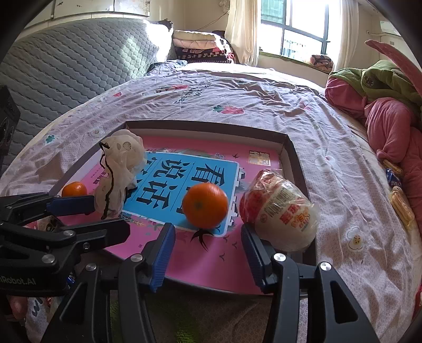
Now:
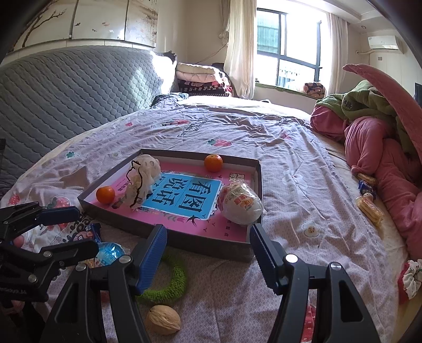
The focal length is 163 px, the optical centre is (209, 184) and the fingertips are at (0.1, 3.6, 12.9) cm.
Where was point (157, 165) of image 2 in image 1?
[139, 146]
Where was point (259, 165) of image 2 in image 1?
[291, 142]
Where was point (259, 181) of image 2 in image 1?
[296, 167]
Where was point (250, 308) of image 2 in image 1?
out of view
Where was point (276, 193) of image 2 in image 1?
[313, 183]
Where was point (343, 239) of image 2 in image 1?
[384, 251]
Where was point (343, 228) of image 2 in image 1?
[383, 235]
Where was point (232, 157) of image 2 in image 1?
[248, 128]
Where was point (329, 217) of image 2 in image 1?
[370, 219]
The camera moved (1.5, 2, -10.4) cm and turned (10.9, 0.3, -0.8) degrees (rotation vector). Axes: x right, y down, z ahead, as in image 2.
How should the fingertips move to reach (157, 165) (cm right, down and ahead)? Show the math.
Same point in image 1: (139, 146)
Lens distortion: too large to triangulate
Depth by eye ≈ 24.0 cm
Right of the camera ≈ -7.9 cm
Down from the camera ≈ -3.0 cm
Offset = (right, down, depth) - fingertips = (-7.9, -3.0, 24.0) - (0.1, 3.6, 12.9) = (-8.0, -6.6, 11.1) cm
Is that point where the fingertips would close? no
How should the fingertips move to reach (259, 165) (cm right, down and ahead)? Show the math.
Same point in image 1: (291, 142)
Lens distortion: too large to triangulate
Depth by eye ≈ 31.7 cm
Right of the camera ≈ 10.3 cm
Down from the camera ≈ -3.8 cm
Offset = (right, down, depth) - fingertips = (10.3, -3.8, 31.7) - (0.1, 3.6, 12.9) = (10.2, -7.4, 18.8) cm
Is that point where the fingertips would close? no
